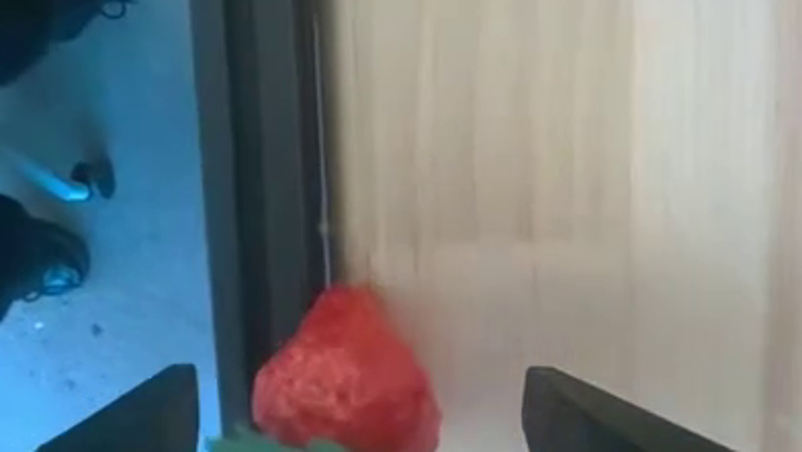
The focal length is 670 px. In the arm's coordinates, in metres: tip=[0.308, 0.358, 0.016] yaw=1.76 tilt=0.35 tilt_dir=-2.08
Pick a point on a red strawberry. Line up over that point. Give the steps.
Red strawberry: at (340, 391)
Spot straight below the gripper: (381, 402)
Gap right in the image ≈ -0.006 m
Gap up in the image ≈ 0.002 m
Image right, in the arm's axes = (cos(yaw), sin(yaw)) = (cos(1.76), sin(1.76)) = (-0.188, 0.982)
Image up, in the arm's axes = (-sin(yaw), cos(yaw)) = (-0.982, -0.188)
Move = gap right × image right + gap up × image up = -0.006 × (-0.188, 0.982) + 0.002 × (-0.982, -0.188) = (-0.001, -0.006) m
Goal = tip + move = (0.308, 0.358) + (-0.001, -0.006) = (0.307, 0.352) m
Length of the move = √((-0.001)² + (-0.006)²) = 0.006 m
Lined up to begin with (within 0.02 m)? 0.006 < 0.02, so yes
